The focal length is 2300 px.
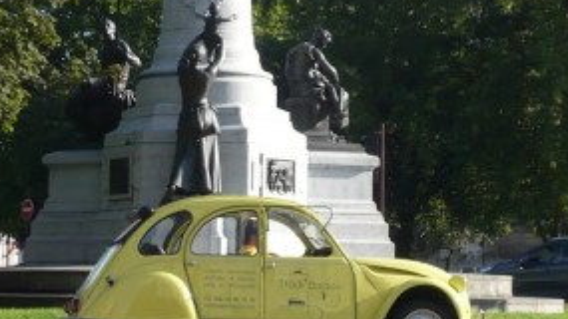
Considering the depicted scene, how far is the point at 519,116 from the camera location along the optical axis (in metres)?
58.0

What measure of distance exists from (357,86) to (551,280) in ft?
52.5

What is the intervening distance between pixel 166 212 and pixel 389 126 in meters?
40.3

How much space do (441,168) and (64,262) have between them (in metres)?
28.8

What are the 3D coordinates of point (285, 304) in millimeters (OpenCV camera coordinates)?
(20, 1413, 22490)

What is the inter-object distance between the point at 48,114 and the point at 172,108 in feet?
111

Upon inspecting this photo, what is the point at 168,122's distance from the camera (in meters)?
35.9

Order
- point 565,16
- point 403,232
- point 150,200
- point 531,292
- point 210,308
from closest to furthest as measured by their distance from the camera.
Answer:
point 210,308 < point 150,200 < point 531,292 < point 565,16 < point 403,232

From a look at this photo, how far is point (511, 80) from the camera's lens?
191ft

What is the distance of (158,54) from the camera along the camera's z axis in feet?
122

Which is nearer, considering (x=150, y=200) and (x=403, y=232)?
(x=150, y=200)

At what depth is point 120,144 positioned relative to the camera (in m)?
36.1

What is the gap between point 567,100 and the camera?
2190 inches

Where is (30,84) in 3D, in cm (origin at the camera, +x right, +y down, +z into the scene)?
(-522, -154, 4754)

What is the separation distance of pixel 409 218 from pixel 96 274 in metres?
46.0

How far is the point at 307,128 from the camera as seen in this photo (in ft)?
129

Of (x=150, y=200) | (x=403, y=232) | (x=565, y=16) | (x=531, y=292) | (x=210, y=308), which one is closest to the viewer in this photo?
(x=210, y=308)

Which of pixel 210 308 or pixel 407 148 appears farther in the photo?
pixel 407 148

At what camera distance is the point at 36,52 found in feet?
147

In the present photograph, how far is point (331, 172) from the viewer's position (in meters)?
38.1

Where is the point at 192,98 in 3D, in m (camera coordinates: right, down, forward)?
(-1.33, -0.88, 33.38)

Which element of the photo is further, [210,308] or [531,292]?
[531,292]

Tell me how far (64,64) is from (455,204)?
746 inches
